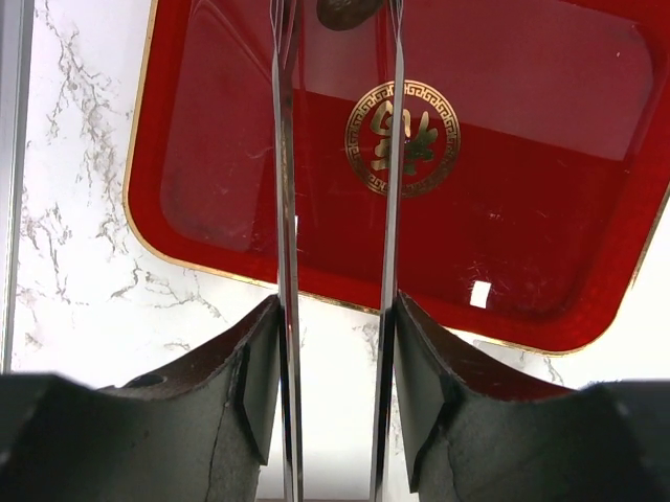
In this photo, of the surface at x=400, y=336 and the surface at x=289, y=152, the more distant one is the surface at x=289, y=152.
The surface at x=127, y=198 lies at roughly 18.7 centimeters from the camera.
The camera is separated from the surface at x=142, y=100 by 17.9 centimeters.
The camera is separated from the surface at x=590, y=276 by 20.5 centimeters.
